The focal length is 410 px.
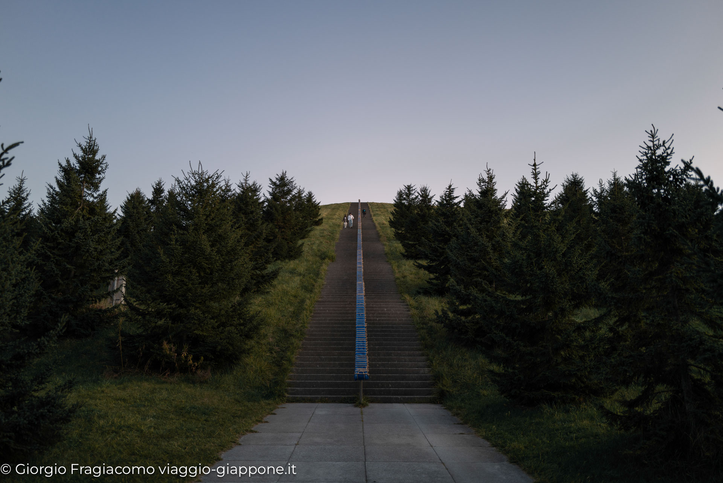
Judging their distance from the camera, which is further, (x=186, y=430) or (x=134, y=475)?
(x=186, y=430)

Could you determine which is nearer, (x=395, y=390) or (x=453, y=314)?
(x=395, y=390)

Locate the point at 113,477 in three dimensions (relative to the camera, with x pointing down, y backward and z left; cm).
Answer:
(377, -652, 398)

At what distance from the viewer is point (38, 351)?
22.3 feet

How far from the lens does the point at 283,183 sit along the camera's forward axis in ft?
107

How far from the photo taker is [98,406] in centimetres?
999

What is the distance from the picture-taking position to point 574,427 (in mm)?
9031

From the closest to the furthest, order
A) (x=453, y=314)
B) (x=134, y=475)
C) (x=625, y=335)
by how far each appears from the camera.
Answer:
(x=134, y=475) < (x=625, y=335) < (x=453, y=314)

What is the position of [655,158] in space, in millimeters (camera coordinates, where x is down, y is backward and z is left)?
(-1562, -7719, -5576)

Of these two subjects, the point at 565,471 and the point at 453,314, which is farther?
the point at 453,314

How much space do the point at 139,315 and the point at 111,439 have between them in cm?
623

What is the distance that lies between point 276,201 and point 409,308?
49.3 ft

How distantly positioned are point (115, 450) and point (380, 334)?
1264 cm

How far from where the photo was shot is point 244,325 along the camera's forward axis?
15086mm

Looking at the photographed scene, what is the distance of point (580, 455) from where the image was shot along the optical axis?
767 centimetres

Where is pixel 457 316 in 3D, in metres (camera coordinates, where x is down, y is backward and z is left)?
(3.16, -17.09, -4.04)

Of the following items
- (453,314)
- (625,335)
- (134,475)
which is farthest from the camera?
(453,314)

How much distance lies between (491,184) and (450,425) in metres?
11.3

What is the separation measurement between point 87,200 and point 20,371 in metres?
12.8

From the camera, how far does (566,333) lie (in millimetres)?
10445

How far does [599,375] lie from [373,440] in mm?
4928

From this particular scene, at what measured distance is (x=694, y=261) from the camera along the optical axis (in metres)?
5.89

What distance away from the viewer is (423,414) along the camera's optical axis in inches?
480
